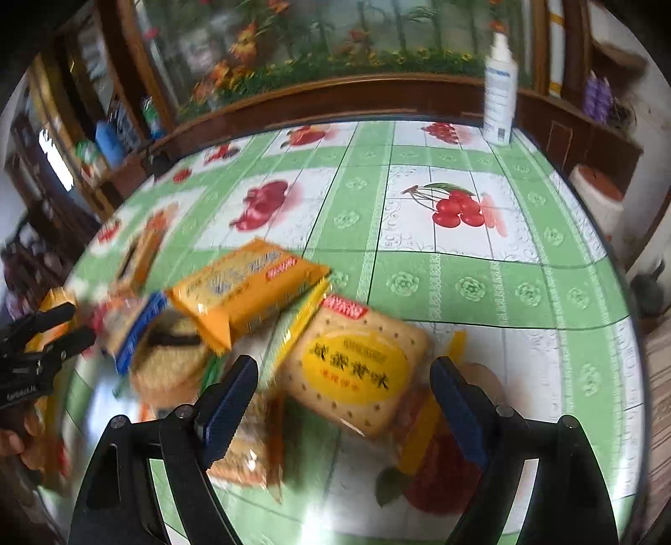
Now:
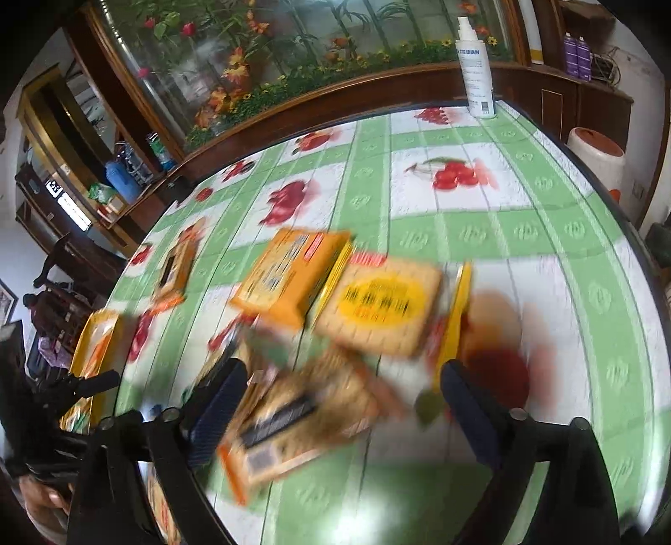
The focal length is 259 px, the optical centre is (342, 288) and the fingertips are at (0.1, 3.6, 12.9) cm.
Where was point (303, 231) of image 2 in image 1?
[276, 246]
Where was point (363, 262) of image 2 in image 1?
[340, 308]
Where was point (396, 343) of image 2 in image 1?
[364, 418]
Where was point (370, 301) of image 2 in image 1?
[342, 362]
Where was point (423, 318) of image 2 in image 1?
[400, 395]
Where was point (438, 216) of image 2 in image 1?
[434, 257]
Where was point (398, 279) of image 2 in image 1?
[378, 339]
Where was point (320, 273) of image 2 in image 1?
[278, 295]
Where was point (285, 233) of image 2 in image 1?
[257, 245]
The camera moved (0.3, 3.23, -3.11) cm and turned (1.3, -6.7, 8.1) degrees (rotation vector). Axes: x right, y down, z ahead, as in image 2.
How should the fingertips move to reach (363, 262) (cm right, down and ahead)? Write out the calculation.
Same point in image 1: (340, 308)
Lens distortion: small
Corrected for the turn = (340, 308) rotated by (-1.3, 6.7, -8.1) degrees = (374, 312)
Disparity in y = 312 - 262 = 50 px
Pixels from centre = 312 - 288 = 24 px
Depth = (focal length · move down - pixels from centre · move ahead) / disparity = (259 · 3.23 - 24 · (-3.11)) / 50 = (836.57 - (-74.64)) / 50 = 911.21 / 50 = 18.2 cm
Right of the camera = (x - centre x) · depth / focal length = (363 - 342) · 18.2 / 259 = 1.5 cm
Down from the camera = (y - centre y) · depth / focal length = (262 - 288) · 18.2 / 259 = -1.8 cm
From the fingertips = (right, down, depth) - fingertips = (1.5, -1.8, 18.2) - (0.1, 3.6, 12.9) = (1.4, -5.4, 5.3) cm
Between the fingers? no
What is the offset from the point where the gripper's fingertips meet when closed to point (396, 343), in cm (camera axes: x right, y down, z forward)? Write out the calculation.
Same point in image 1: (364, 418)
Lens distortion: too large to triangulate
Depth by eye ≈ 14.1 cm
Right of the camera = (x - centre x) · depth / focal length = (396 - 342) · 14.1 / 259 = 2.9 cm
Down from the camera = (y - centre y) · depth / focal length = (343 - 288) · 14.1 / 259 = 3.0 cm
From the fingertips = (right, down, depth) - fingertips = (2.9, 3.0, 14.1) - (0.1, 3.6, 12.9) = (2.8, -0.6, 1.2) cm
Between the fingers? maybe
